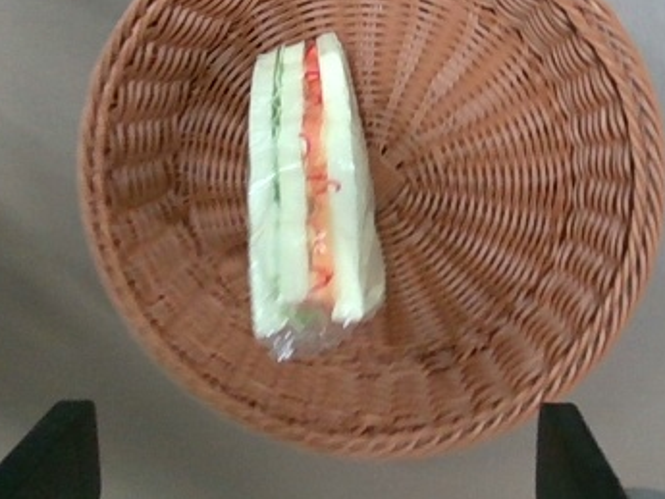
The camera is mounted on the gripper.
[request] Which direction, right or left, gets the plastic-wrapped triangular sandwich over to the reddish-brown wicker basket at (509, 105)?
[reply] right
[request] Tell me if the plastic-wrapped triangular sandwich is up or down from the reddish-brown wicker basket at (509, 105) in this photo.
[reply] down
